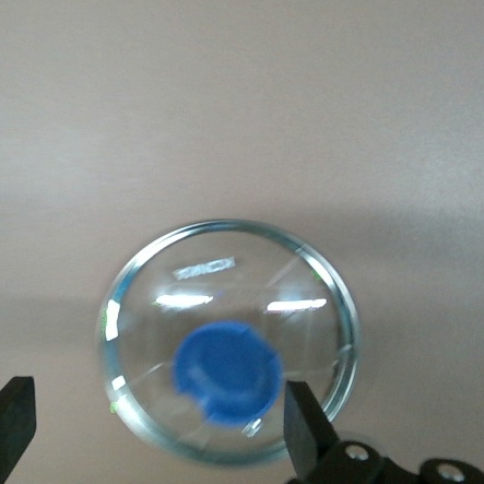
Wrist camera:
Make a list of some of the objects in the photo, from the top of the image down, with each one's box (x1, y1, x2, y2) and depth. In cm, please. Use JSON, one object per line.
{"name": "clear glass bowl", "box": [98, 220, 359, 464], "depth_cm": 22.9}
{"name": "blue plastic bottle cap", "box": [173, 320, 283, 427], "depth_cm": 22.8}

